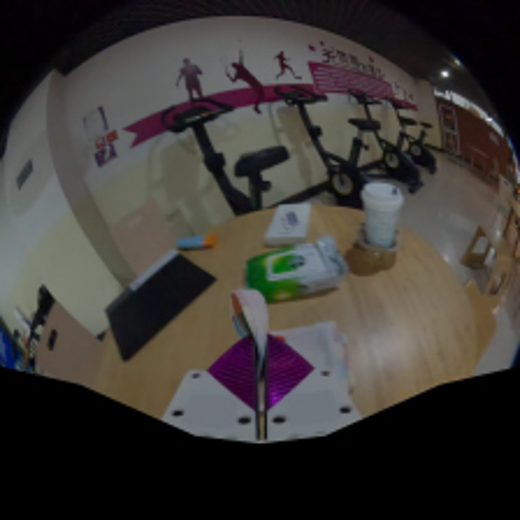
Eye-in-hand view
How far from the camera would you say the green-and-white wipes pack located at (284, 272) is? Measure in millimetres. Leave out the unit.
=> 411
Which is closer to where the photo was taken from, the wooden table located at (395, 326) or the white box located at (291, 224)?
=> wooden table
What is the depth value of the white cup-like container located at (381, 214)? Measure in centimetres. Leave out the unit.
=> 34.6
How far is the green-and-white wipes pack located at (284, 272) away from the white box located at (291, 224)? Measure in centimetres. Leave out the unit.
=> 20.8
